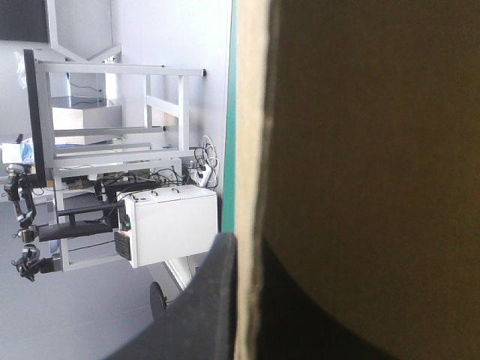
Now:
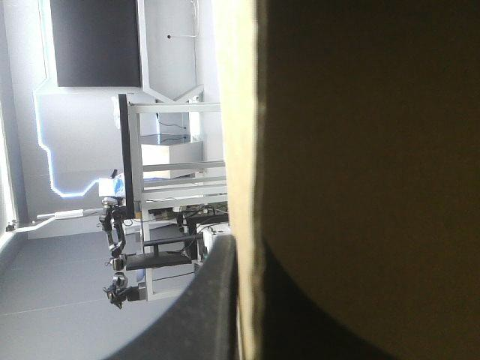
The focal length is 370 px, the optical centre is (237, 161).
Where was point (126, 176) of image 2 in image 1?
[35, 142]
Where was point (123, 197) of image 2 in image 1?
[32, 164]
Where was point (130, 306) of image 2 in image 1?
[43, 278]
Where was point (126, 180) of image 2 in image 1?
[35, 146]
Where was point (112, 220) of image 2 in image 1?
[20, 189]
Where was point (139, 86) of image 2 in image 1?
[46, 42]
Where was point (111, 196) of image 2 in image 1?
[17, 163]
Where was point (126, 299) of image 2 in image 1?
[39, 271]
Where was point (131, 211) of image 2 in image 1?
[42, 180]
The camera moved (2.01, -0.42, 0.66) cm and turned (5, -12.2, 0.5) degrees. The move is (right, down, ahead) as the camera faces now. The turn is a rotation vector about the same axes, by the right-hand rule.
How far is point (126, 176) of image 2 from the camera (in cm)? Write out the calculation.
Same point in image 1: (35, 142)
Lens distortion: small
With the camera's turn undone = (35, 142) rotated by (-5, 12.2, -0.5) degrees = (128, 176)
Disparity in x = 128 - 126 = 2 px, too small to triangulate
Estimated depth ~ 242.6 cm
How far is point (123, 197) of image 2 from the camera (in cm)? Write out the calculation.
Same point in image 1: (32, 164)
Lens distortion: small
With the camera's turn undone = (32, 164) rotated by (-5, 12.2, -0.5) degrees = (125, 196)
Disparity in x = 125 - 123 = 2 px, too small to triangulate
Estimated depth ~ 264.8 cm
